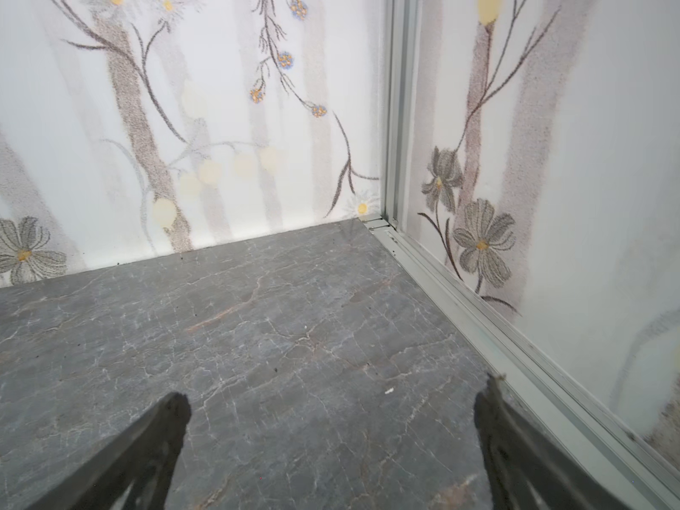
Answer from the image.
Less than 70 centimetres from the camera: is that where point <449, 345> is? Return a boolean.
true
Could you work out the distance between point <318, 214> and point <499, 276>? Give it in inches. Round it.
Best guess: 12 inches.
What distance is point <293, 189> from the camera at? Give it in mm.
It's 504 millimetres away.
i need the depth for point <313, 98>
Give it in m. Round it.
Somewhere near 0.45 metres.
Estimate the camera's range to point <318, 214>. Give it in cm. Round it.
Depth: 54 centimetres.
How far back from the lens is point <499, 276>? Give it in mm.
Estimated at 359 millimetres.
